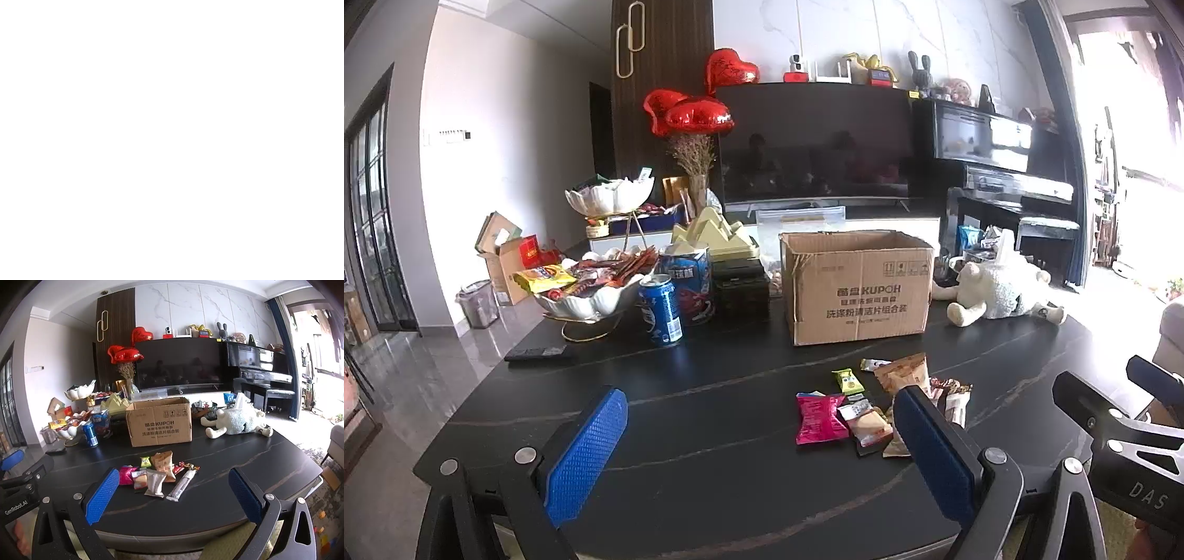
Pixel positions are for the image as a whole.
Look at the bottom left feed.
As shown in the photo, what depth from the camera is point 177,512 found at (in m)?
0.245

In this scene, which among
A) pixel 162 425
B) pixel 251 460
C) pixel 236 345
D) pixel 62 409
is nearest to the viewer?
pixel 251 460

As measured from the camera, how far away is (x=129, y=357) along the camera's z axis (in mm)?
1360

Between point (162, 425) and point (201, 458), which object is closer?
point (201, 458)

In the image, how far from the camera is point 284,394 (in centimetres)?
140.9

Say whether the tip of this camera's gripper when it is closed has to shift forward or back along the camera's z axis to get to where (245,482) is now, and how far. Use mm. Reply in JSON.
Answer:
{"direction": "back", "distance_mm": 49}

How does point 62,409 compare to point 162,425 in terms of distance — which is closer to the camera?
point 162,425

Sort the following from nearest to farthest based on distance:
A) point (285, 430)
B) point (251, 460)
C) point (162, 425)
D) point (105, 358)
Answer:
point (251, 460) → point (162, 425) → point (285, 430) → point (105, 358)

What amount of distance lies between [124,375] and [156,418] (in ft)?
4.946

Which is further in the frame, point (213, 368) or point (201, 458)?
point (213, 368)

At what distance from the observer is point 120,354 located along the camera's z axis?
1.329 meters

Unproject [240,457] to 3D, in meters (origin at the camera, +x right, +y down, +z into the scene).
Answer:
(0.221, 0.096, 0.393)

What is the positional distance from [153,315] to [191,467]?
2117 mm

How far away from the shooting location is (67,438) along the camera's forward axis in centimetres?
49.8

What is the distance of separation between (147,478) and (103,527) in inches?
6.64

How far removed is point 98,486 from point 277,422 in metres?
2.176

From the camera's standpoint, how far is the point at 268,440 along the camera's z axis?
455mm

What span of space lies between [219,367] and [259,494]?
202.4 cm

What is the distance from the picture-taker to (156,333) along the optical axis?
1559 millimetres

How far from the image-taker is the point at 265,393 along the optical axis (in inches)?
55.85

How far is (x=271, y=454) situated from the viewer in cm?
37.8

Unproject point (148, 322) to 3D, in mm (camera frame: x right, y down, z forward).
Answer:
(-380, -1567, 1474)

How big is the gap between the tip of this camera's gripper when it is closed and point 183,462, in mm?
265

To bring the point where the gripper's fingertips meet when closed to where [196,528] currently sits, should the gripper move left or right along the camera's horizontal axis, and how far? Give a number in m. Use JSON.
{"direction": "right", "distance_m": 0.043}

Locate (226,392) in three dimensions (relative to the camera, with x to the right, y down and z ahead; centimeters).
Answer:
(66.7, -45.5, 156.7)

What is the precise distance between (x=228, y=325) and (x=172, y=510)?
7.867 feet

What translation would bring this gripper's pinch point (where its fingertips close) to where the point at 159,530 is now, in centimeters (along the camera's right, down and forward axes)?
(-3.1, 16.8, 7.6)
